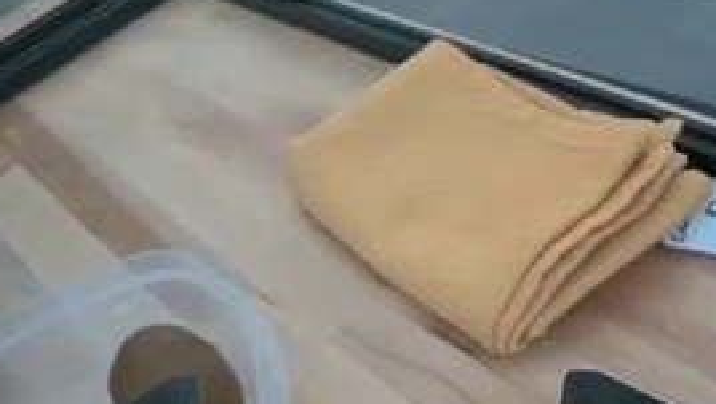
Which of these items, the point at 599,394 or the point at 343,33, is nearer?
the point at 599,394

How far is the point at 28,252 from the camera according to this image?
21.62 inches

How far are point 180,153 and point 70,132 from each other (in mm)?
120

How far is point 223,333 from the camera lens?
1.355 ft

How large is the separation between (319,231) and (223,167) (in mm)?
108

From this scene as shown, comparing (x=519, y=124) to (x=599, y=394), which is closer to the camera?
(x=599, y=394)

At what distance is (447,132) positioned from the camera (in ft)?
1.55

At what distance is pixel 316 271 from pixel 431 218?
0.07m

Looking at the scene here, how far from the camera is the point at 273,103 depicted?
0.61 metres

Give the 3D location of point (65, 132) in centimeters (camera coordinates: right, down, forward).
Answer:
(-22.5, -5.3, 65.8)

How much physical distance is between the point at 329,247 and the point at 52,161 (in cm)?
26.7

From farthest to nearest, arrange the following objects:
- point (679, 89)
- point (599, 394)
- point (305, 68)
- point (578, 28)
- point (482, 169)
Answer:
point (578, 28)
point (679, 89)
point (305, 68)
point (482, 169)
point (599, 394)

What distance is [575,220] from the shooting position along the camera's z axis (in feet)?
1.26

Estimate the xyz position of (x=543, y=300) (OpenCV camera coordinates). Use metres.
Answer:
(0.079, 0.043, 0.374)

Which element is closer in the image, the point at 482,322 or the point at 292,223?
the point at 482,322

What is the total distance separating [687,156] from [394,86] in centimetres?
16.0

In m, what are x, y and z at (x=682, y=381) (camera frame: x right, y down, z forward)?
(0.131, 0.073, 0.357)

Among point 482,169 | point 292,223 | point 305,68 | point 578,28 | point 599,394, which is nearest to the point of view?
point 599,394

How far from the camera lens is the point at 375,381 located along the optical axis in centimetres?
39.7

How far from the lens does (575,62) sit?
83.31 inches

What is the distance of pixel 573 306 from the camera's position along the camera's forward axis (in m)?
0.40

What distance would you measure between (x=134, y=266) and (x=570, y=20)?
1.95m

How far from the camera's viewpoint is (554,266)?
14.85 inches
